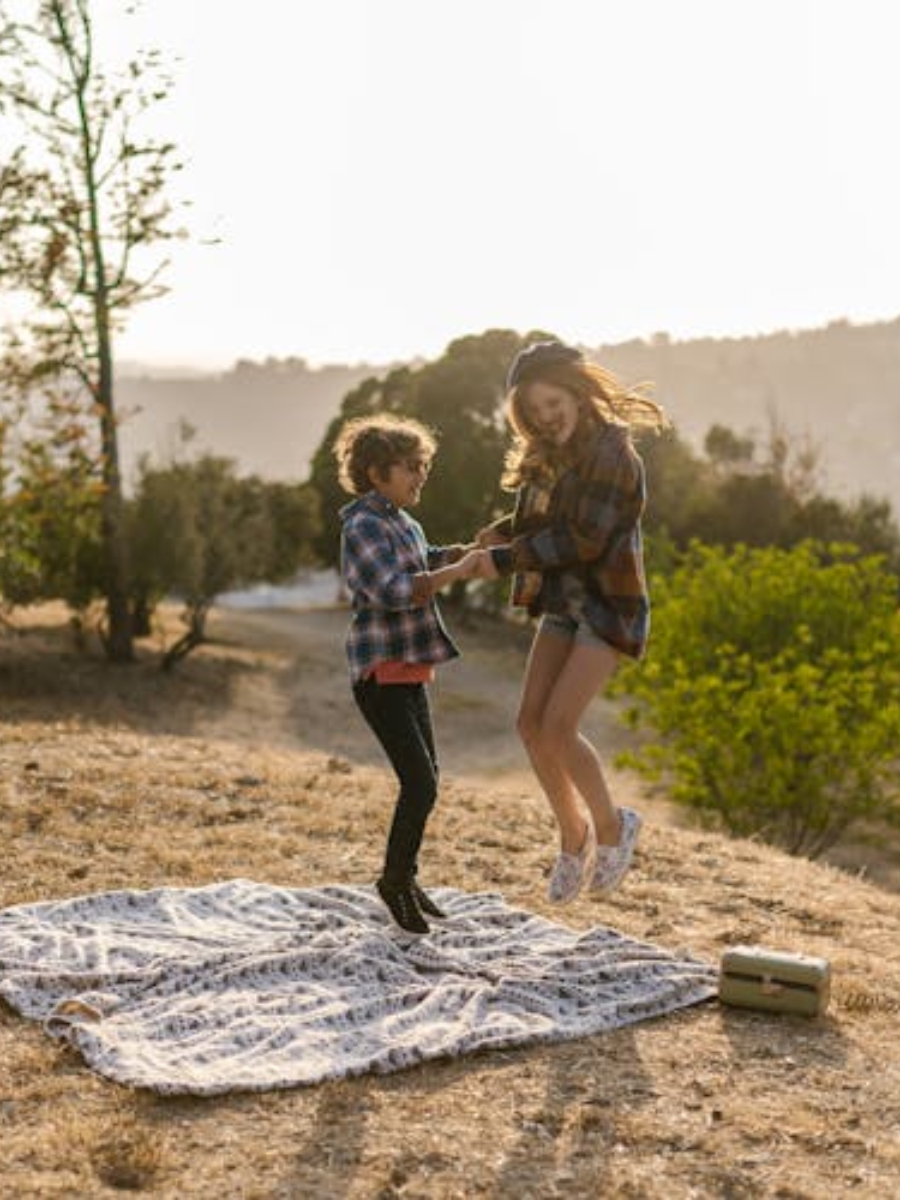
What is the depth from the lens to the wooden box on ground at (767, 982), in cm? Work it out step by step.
Opposite edges: (718, 973), (830, 990)
Physical span across the line of sight ≈ 38.8 cm
Span in pixels = sqrt((830 - 718)^2 + (990 - 973)^2) = 113 px
Focal length ≈ 1410 px
Depth = focal length * physical span / span in pixels = 1410 * 38.8 / 113 = 484.1 cm
